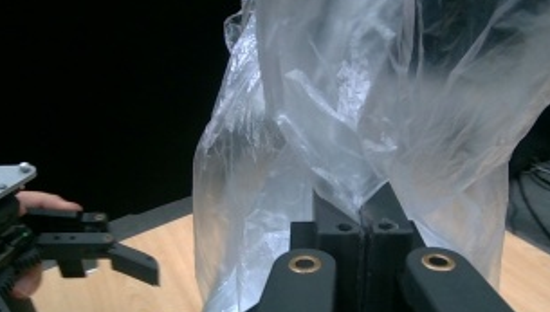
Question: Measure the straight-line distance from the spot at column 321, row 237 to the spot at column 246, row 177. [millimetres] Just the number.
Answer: 67

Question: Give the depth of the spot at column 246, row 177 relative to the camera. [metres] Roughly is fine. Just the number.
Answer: 0.14

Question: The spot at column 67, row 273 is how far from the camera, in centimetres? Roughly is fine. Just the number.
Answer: 32

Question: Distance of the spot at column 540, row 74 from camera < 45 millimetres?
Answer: nope

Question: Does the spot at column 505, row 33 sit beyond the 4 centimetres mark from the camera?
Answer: yep

